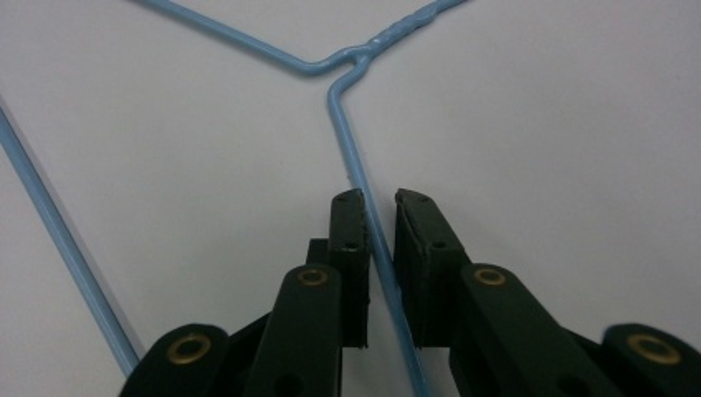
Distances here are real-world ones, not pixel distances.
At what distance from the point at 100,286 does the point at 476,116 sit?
0.428 feet

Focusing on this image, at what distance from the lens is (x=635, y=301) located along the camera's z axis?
0.331 feet

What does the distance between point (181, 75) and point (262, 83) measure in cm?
3.0

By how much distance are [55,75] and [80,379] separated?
107 mm

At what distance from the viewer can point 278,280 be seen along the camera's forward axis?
0.105m

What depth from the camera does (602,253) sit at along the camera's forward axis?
0.346 feet

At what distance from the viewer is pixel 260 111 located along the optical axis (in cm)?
12.4

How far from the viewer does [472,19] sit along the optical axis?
0.133 meters

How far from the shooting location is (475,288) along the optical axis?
2.51 inches

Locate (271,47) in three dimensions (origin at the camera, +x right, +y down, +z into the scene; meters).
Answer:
(-0.029, -0.055, 0.131)

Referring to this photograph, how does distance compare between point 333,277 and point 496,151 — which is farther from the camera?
point 496,151

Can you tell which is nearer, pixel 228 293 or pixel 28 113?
pixel 228 293

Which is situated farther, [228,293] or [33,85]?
[33,85]

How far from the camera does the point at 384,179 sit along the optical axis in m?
0.108

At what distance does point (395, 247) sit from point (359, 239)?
18 millimetres

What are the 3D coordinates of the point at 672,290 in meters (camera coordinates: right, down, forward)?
(0.092, 0.026, 0.102)

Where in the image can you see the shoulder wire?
[343,124]

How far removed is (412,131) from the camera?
0.393 ft
